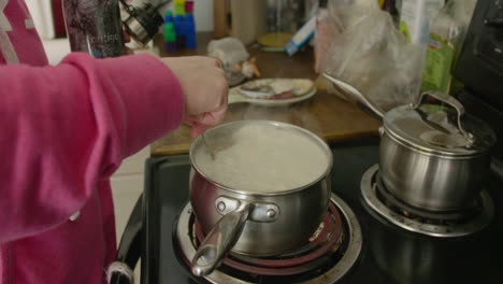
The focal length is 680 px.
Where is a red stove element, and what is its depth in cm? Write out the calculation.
Location: (291, 258)
Opposite edges: (225, 264), (342, 239)
Span in pixels = √((342 − 225)² + (264 − 239)²) = 120 px
Actual span ≈ 15.6 cm
Distance = focal length × actual span ÷ span in pixels = 680 × 15.6 ÷ 120 = 88.4 cm
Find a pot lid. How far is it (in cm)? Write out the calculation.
Location: (440, 129)
Opposite edges: (384, 118), (494, 140)
Span in pixels = √((494 − 384)² + (140 − 118)²) = 112 px
Actual span ≈ 16.1 cm
Distance = focal length × actual span ÷ span in pixels = 680 × 16.1 ÷ 112 = 97.8 cm
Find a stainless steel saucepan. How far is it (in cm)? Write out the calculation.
Location: (431, 152)
Opposite edges: (324, 74), (480, 188)
Span in pixels = √((480 − 324)² + (188 − 74)²) = 193 px
Actual span ≈ 27.1 cm
Distance = focal length × actual span ÷ span in pixels = 680 × 27.1 ÷ 193 = 95.5 cm
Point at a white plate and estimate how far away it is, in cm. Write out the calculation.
Location: (267, 102)
Opposite edges: (229, 98), (315, 94)
Span in pixels = √((315 − 229)² + (98 − 94)²) = 86 px
Actual span ≈ 17.3 cm
Distance = focal length × actual span ÷ span in pixels = 680 × 17.3 ÷ 86 = 136.8 cm
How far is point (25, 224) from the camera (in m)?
0.755
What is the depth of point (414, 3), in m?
1.292
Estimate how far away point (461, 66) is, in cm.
112.9
